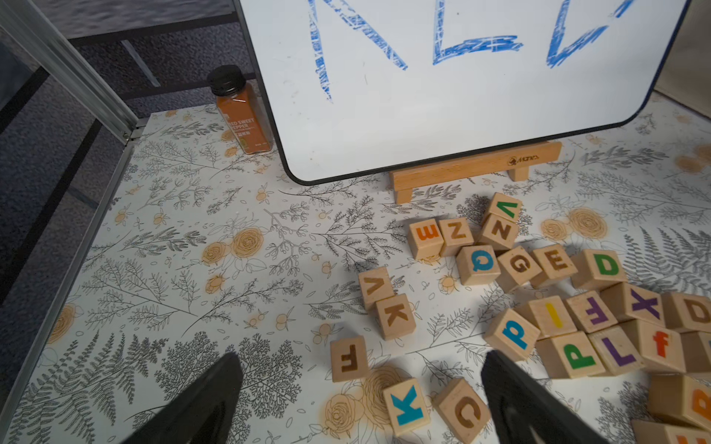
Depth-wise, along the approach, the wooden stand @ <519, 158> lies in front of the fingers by 8.4 in.
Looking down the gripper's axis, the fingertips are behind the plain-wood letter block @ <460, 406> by 1.9 in.
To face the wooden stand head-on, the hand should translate 7.0 in right and 0.8 in up.
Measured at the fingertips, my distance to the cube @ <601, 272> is 10.5 in.
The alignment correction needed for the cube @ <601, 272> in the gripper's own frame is 9.0 in right and 2.3 in down.
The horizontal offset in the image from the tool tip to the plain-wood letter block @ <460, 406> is 3.1 in right.
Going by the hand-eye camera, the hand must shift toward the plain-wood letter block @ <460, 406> down.
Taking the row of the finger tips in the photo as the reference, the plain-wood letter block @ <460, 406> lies below it.
